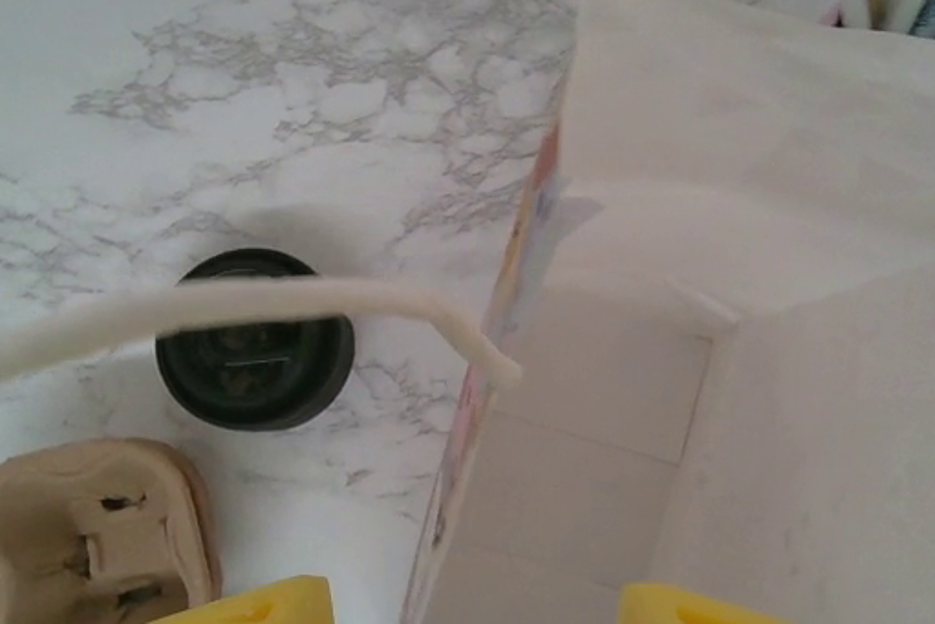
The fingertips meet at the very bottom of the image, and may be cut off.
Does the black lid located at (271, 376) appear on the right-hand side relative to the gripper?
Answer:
Nope.
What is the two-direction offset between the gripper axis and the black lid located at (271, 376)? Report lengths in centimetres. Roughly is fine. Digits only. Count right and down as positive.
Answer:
[-9, 8]
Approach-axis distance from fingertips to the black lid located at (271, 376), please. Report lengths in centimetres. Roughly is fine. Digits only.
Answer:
22
